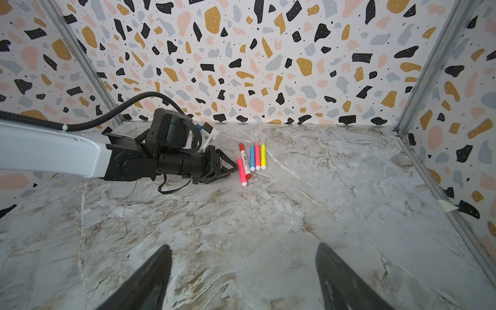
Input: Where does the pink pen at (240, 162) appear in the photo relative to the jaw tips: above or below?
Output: above
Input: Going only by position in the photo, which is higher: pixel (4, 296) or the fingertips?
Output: the fingertips
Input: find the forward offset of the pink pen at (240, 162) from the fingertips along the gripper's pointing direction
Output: 0.394 meters
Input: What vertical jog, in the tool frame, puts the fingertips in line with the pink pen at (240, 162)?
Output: down: 0.170 meters
